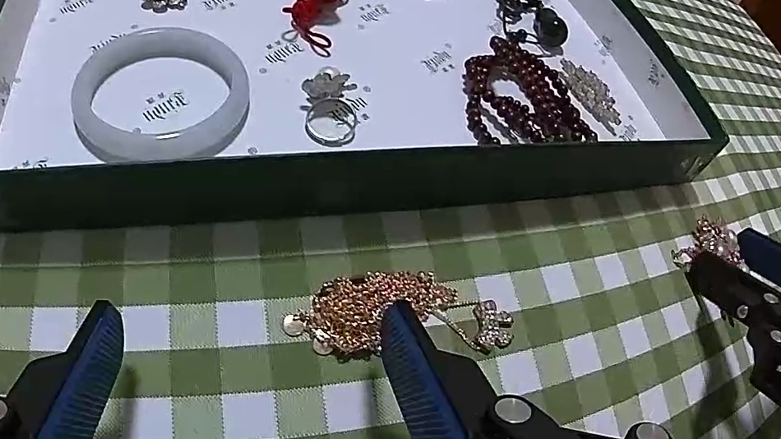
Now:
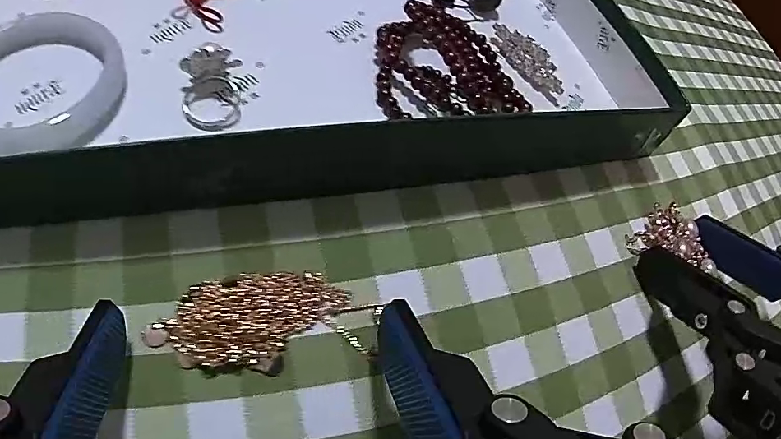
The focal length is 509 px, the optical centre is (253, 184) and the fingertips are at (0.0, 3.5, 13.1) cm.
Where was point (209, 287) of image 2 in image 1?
[342, 283]
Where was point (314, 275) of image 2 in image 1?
[427, 275]
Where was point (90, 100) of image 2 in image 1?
[222, 113]
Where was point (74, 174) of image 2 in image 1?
[210, 180]
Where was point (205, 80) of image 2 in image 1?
[324, 101]
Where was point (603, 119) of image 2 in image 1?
[657, 148]
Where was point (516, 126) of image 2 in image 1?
[590, 152]
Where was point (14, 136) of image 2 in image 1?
[149, 141]
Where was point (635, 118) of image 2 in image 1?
[681, 148]
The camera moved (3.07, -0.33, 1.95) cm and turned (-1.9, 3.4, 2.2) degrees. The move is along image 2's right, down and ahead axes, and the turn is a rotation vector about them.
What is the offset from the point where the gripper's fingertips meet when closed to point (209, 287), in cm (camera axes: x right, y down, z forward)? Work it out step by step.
Match in image 1: (342, 283)
Lens distortion: small
Corrected for the turn = (342, 283) rotated by (1.9, -3.4, -2.2) degrees = (314, 262)
Shift in x = 314 − 209 = 105 px
Pixels from centre = 314 − 253 = 61 px
Depth = (focal length × move right − pixels from centre × move ahead) ÷ shift = (509 × 3.07 − 61 × 1.95) ÷ 105 = (1562.63 − 118.95) ÷ 105 = 1443.68 ÷ 105 = 13.7 cm
Right of the camera = (x − centre x) × depth ÷ focal length = (209 − 253) × 13.7 ÷ 509 = -1.2 cm
Down from the camera = (y − centre y) × depth ÷ focal length = (287 − 184) × 13.7 ÷ 509 = 2.8 cm
Offset = (right, down, depth) − fingertips = (-1.2, 2.8, 13.7) − (0.0, 3.5, 13.1) = (-1.2, -0.7, 0.6) cm
If I closed now, would that point be between the fingertips? maybe
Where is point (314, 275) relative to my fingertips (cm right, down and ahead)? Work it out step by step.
Match in image 1: (427, 275)
Lens distortion: too large to triangulate
Depth ≈ 14.1 cm
Right of the camera = (x − centre x) × depth ÷ focal length = (314 − 253) × 14.1 ÷ 509 = 1.7 cm
Down from the camera = (y − centre y) × depth ÷ focal length = (275 − 184) × 14.1 ÷ 509 = 2.5 cm
Offset = (right, down, depth) − fingertips = (1.7, 2.5, 14.1) − (0.0, 3.5, 13.1) = (1.7, -1.0, 1.0) cm
If I closed now, would that point be between the fingertips? maybe
